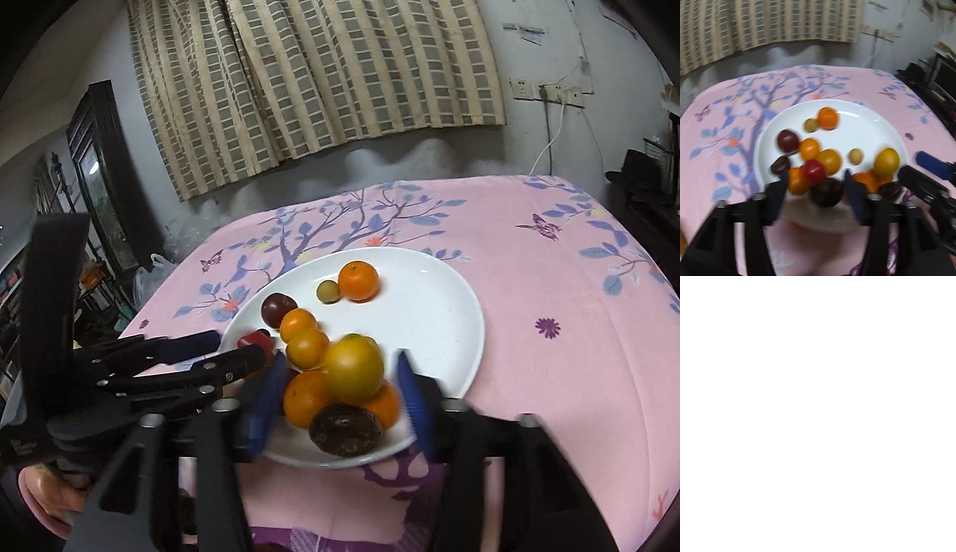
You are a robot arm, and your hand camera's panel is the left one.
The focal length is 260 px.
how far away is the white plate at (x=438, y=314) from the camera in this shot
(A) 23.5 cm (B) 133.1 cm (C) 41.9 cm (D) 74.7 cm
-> A
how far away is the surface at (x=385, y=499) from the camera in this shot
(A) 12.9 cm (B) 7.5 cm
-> A
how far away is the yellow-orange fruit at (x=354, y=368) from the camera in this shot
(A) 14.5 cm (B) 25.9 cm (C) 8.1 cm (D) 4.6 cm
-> A
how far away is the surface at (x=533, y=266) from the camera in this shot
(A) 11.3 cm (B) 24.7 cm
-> B
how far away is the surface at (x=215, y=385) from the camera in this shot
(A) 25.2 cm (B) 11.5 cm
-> B
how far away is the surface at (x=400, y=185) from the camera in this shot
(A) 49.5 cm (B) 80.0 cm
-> A
